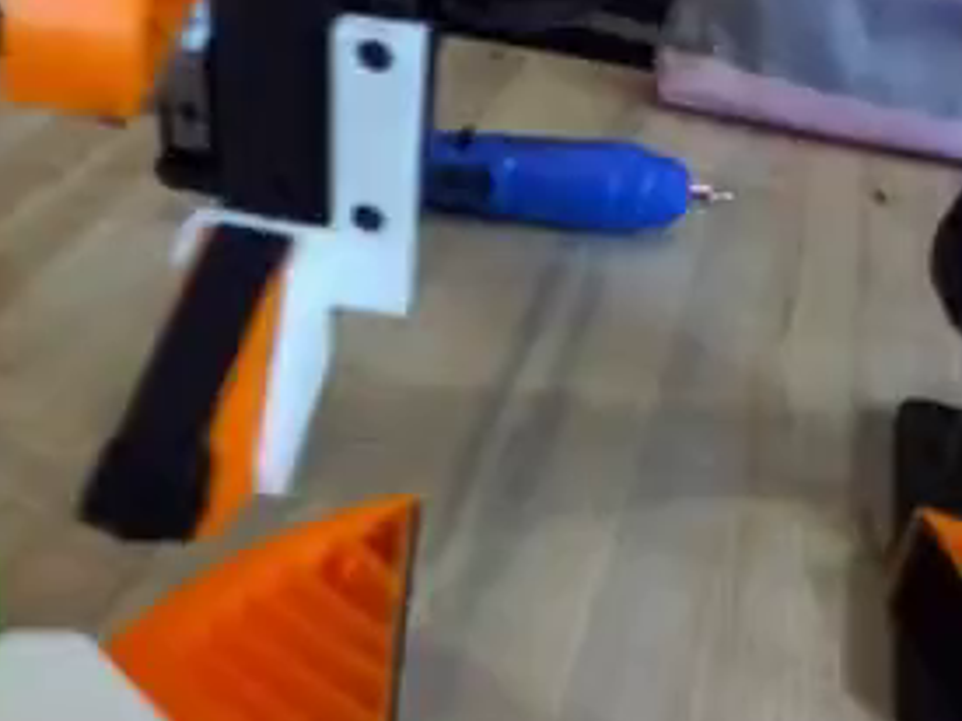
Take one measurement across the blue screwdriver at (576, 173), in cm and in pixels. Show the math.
Real span ≈ 4.4 cm
Endpoints: (573, 229), (579, 142)
Span in pixels = sqrt((579 - 573)^2 + (229 - 142)^2) = 87 px
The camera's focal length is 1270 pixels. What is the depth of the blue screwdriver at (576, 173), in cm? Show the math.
Depth = focal length * real span / span in pixels = 1270 * 4.4 / 87 = 64.2 cm
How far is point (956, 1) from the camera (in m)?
0.77
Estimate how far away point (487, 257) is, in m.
0.65
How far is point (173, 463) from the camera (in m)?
0.25
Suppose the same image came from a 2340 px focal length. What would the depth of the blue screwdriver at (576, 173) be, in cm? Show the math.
Depth = focal length * real span / span in pixels = 2340 * 4.4 / 87 = 118.3 cm
